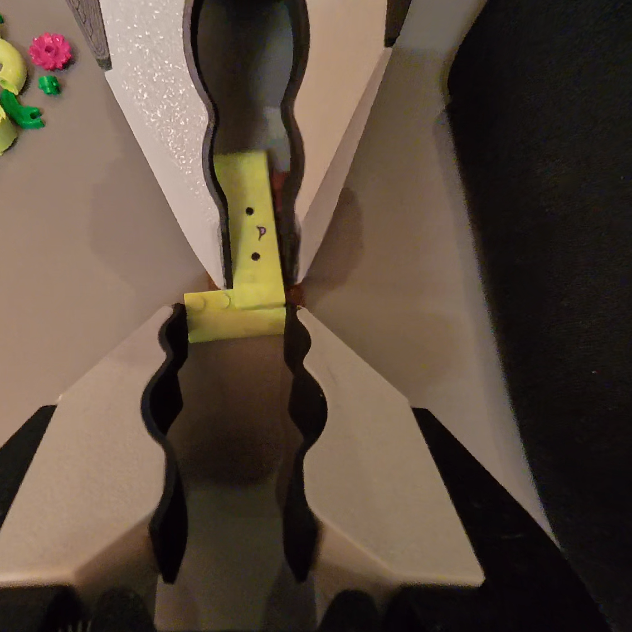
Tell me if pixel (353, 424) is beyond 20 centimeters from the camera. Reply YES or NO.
NO

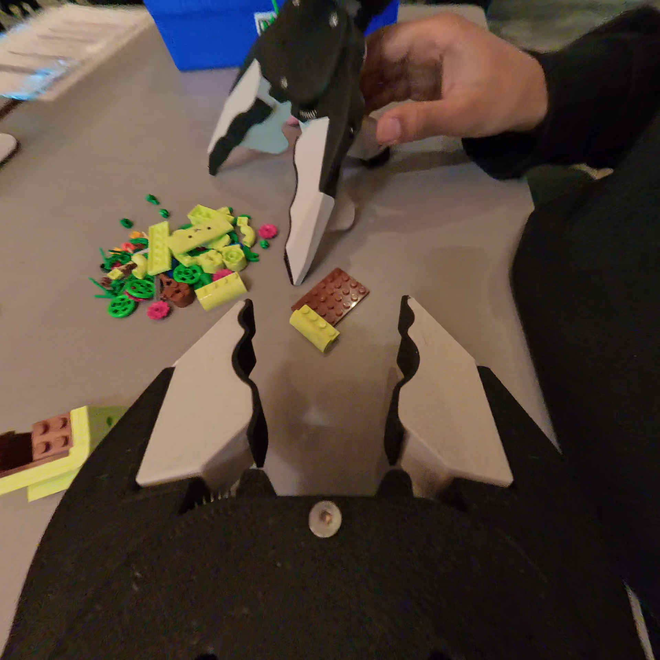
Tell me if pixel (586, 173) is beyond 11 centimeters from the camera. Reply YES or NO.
YES

